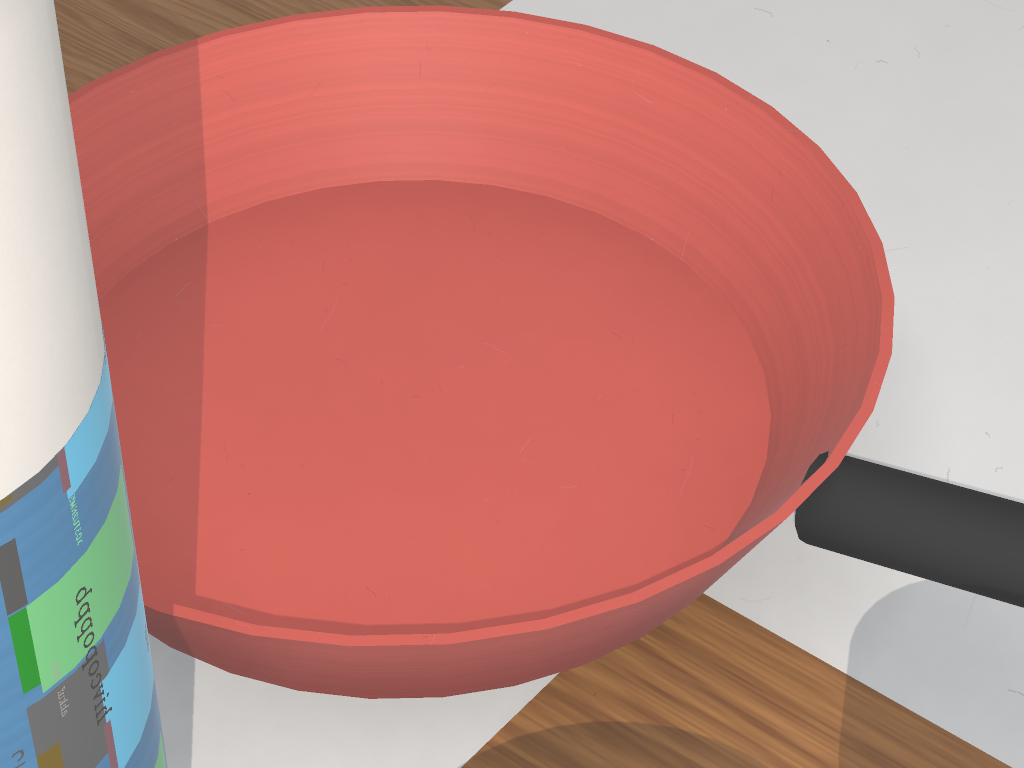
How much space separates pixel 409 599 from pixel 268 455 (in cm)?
6.1

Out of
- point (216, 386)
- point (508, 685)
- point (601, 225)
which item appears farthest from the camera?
point (601, 225)

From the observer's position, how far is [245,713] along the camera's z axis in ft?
1.819

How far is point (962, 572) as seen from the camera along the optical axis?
0.530 m

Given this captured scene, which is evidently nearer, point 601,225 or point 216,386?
point 216,386

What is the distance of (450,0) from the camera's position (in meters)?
1.966

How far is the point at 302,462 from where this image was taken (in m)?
0.609

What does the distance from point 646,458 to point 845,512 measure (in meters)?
0.079

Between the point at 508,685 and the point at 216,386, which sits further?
the point at 216,386

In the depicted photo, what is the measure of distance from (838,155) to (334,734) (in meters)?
0.255

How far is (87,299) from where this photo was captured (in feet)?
1.294

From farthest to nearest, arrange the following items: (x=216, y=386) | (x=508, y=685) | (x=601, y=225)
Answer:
(x=601, y=225) > (x=216, y=386) > (x=508, y=685)

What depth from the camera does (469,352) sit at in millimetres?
639

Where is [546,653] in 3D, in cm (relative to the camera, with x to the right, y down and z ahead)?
(0.8, 5.9, 53.7)

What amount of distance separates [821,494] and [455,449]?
0.349 feet

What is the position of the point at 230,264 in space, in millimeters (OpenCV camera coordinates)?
(-77, -33, 666)

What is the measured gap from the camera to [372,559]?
1.916 feet

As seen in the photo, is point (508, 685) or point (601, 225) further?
point (601, 225)

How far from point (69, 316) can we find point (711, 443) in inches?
10.19

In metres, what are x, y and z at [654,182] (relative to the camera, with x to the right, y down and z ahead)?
(0.039, -0.056, 0.672)

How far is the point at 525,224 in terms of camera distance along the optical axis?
679mm

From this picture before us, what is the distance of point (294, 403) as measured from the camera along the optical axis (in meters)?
0.625

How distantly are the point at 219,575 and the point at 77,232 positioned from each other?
207 mm
